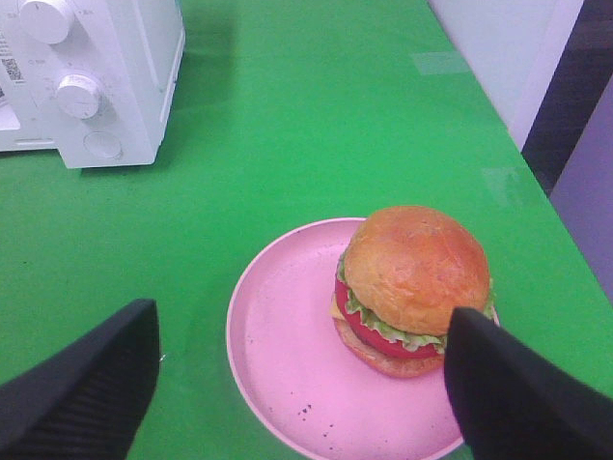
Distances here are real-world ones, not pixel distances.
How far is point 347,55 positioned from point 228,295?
421 millimetres

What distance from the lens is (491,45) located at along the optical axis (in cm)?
59.4

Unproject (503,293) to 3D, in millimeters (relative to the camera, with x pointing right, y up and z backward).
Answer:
(166, -53, -411)

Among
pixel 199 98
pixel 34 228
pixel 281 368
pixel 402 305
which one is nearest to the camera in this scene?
pixel 402 305

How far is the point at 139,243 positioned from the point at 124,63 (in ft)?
0.532

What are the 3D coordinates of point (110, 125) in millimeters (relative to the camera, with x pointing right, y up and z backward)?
(-190, 102, -469)

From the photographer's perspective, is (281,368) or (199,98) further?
(199,98)

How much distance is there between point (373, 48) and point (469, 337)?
2.136 ft

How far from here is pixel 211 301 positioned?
40.9cm

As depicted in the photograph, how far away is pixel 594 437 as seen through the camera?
67 millimetres

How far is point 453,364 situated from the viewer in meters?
0.116

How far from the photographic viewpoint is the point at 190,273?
0.429m

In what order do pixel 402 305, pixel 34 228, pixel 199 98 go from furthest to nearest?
pixel 199 98 → pixel 34 228 → pixel 402 305

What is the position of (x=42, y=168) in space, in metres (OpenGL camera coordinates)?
(-0.288, 0.067, -0.530)

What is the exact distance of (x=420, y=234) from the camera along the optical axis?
290 mm

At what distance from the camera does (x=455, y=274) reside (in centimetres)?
27.9

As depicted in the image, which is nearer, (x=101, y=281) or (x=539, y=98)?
(x=101, y=281)

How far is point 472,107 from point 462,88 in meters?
0.042

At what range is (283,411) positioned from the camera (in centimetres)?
34.0

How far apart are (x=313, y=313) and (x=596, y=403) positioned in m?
0.319

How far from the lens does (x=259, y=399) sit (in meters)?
0.343

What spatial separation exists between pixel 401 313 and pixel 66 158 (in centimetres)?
38.6

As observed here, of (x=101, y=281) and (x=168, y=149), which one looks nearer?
(x=101, y=281)
